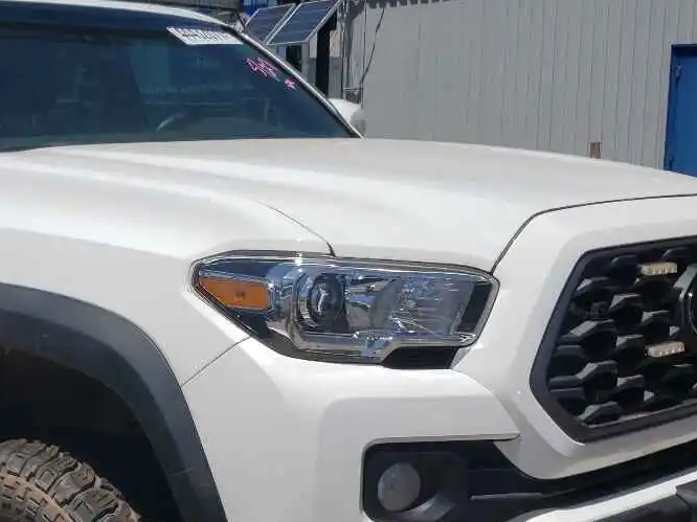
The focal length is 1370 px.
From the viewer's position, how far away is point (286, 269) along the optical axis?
2714mm

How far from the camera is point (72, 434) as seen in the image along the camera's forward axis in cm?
323

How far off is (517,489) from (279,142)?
5.29 ft

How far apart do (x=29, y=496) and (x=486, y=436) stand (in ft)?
3.33

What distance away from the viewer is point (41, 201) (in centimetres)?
313

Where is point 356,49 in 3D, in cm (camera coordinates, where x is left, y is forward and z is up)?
(-7, 1648, 249)

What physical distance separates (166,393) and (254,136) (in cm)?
177

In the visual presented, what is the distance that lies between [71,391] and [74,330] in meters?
0.43

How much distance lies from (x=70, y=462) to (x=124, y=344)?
38 centimetres

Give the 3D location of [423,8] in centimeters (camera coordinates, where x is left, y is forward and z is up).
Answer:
(-79, 1540, 276)

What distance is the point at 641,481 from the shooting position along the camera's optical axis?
3062mm

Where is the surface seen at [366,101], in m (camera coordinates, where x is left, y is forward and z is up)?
(-0.20, 16.46, 1.88)

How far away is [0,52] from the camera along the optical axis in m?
3.93

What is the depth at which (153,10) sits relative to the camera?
4603 millimetres

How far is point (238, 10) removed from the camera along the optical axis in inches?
200

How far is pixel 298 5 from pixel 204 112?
462 inches

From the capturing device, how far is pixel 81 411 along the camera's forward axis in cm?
326

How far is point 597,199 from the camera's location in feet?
10.2
